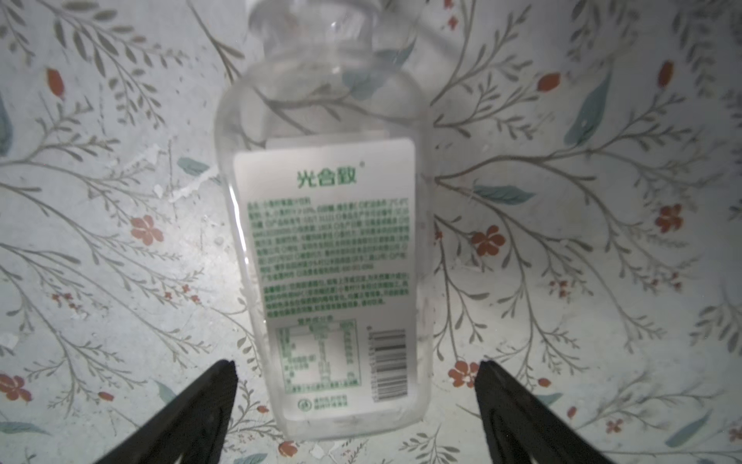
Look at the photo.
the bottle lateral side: left
